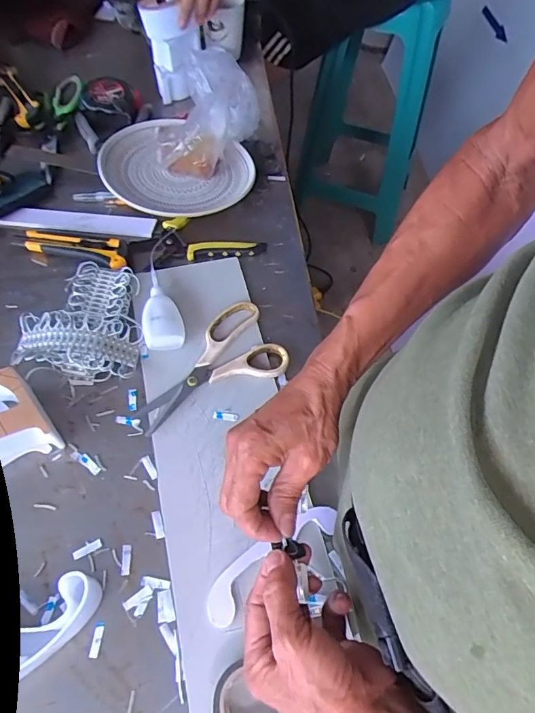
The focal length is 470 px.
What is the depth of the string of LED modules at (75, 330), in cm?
52.8
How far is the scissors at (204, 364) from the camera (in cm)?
51.6
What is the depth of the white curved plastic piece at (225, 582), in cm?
41.5
